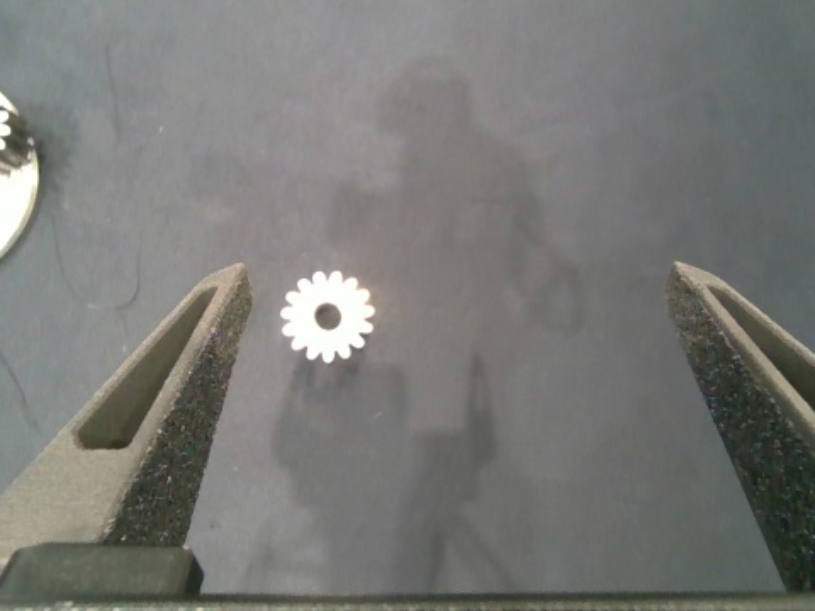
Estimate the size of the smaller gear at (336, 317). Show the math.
Real size ≈ 4.8 cm
Opposite edges: (282, 317), (370, 317)
Size in the image = 370 − 282 = 88 px
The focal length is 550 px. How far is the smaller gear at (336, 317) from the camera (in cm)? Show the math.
Distance = focal length × real size ÷ size in the image = 550 × 4.8 ÷ 88 = 30.0 cm
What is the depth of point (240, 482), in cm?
32.3
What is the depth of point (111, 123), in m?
0.33
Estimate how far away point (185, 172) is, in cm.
33.4
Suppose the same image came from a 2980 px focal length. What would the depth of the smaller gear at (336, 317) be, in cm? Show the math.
Distance = focal length × real size ÷ size in the image = 2980 × 4.8 ÷ 88 = 162.5 cm
